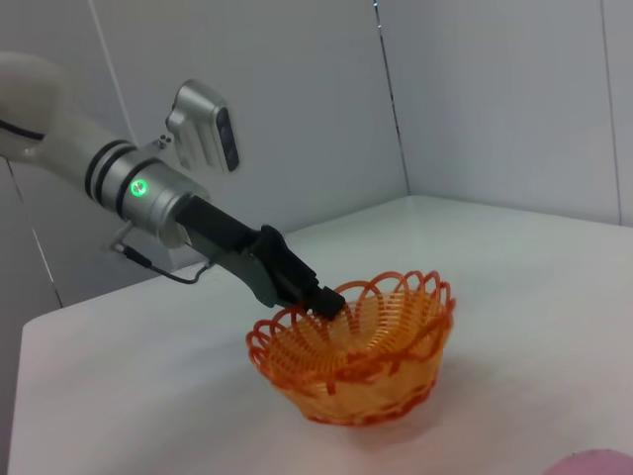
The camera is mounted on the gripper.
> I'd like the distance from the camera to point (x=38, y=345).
26.0 in.
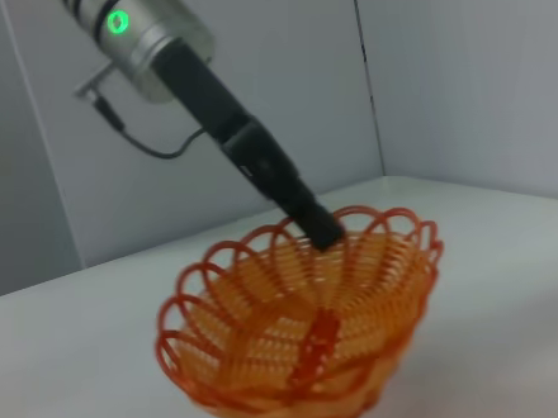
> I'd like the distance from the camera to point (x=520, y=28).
28.2 in.
